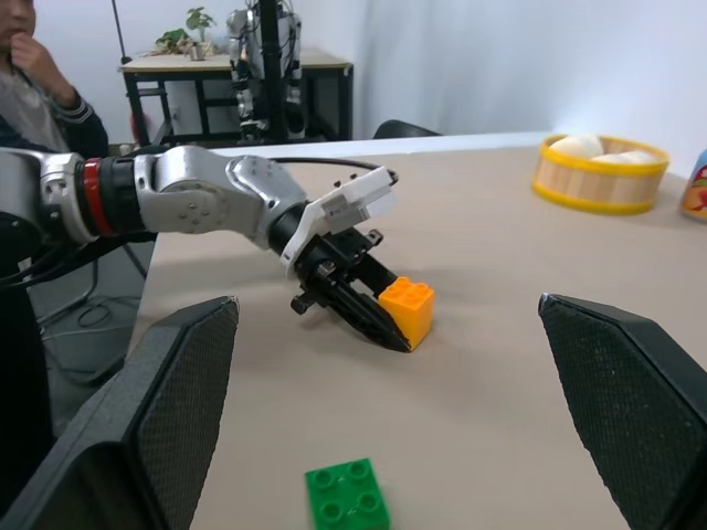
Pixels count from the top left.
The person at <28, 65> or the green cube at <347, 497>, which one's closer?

The green cube

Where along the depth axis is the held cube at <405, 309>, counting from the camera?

30.2 centimetres

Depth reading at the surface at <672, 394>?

6.3 centimetres

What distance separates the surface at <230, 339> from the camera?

9.7 centimetres

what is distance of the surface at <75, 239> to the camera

31.5 centimetres

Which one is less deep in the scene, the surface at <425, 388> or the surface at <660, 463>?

The surface at <660, 463>

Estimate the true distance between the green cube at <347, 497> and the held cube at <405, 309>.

14.1 centimetres

